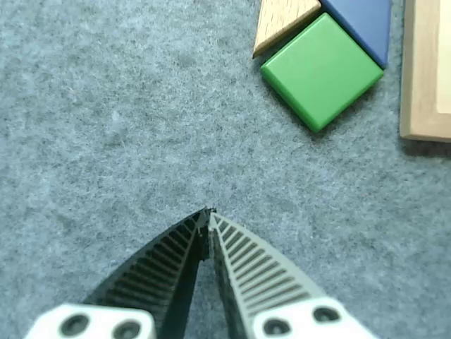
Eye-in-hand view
**Question:** What are the camera-frame x, y, z coordinates of the green square, in millimetres? The axes are x right, y down, z forward.
**Answer:** [39, -39, 127]

**Question:** camera frame is x right, y down, z forward. where is the tan triangle, in millimetres?
**Answer:** [23, -62, 130]

